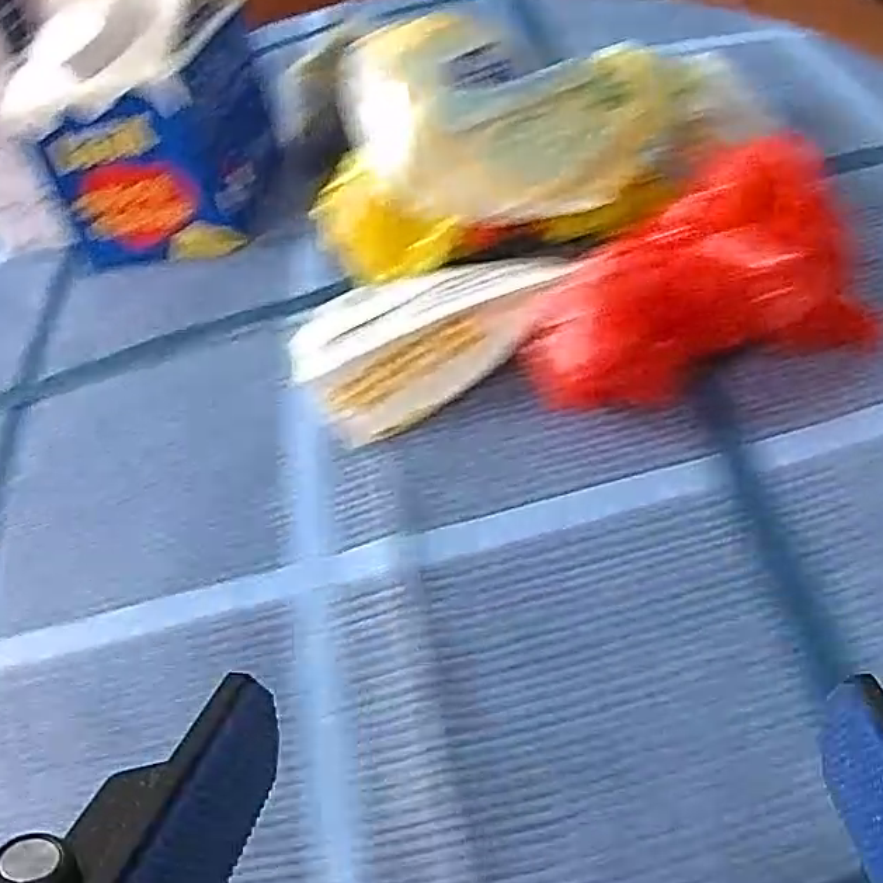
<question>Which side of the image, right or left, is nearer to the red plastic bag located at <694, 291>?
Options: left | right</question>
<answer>right</answer>
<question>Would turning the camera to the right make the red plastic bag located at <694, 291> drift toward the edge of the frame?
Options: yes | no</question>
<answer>no</answer>
